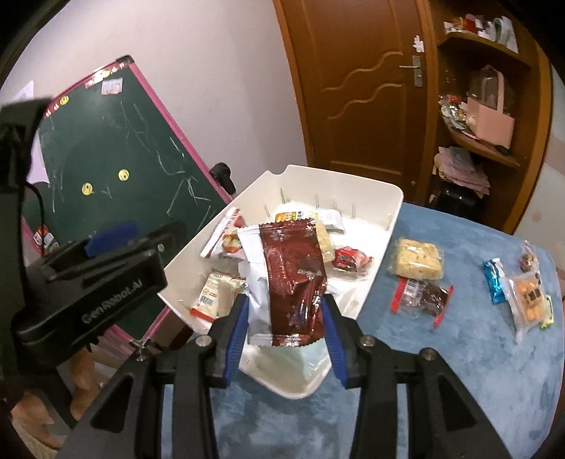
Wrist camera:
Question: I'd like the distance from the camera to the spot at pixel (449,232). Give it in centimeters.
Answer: 31.5

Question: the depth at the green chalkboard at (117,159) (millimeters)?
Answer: 391

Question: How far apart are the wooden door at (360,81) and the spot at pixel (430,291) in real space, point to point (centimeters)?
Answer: 126.4

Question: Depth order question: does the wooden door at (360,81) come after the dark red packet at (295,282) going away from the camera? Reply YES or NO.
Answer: YES.

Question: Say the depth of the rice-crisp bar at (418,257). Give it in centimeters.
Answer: 26.6

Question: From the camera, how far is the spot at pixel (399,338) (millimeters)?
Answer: 224

